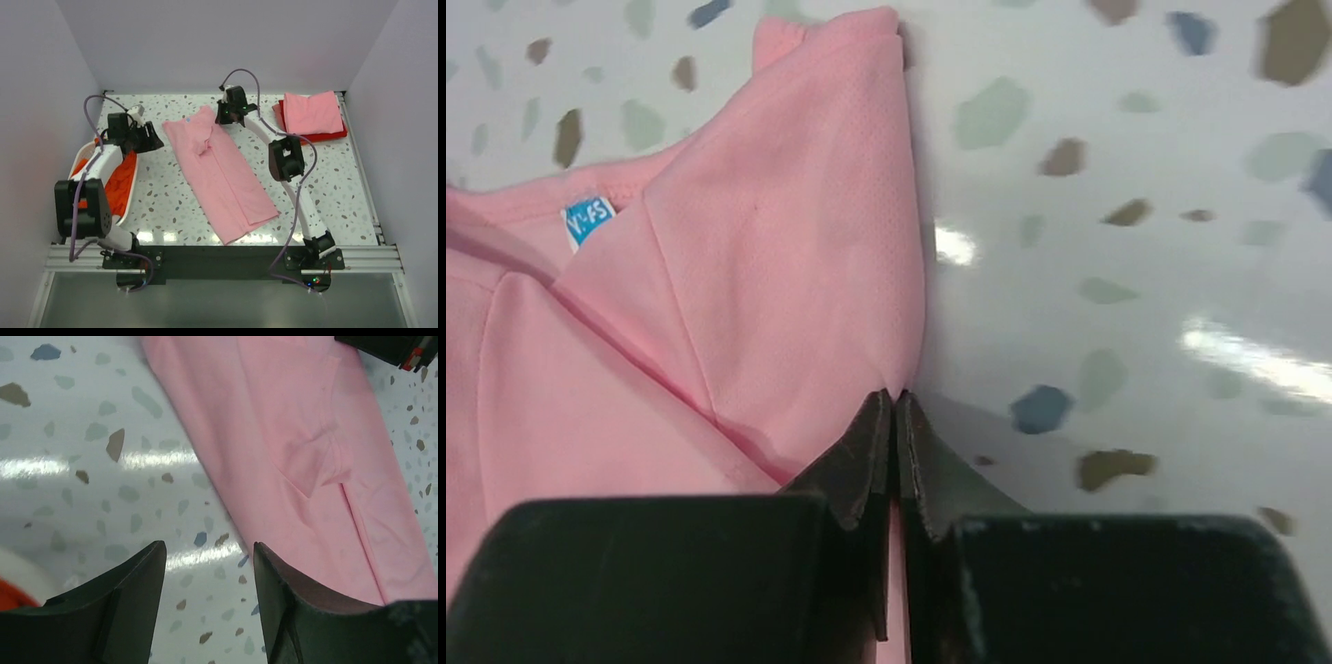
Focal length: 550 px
Measured from the fingertips, the collar located at (886, 332) is 21mm away.
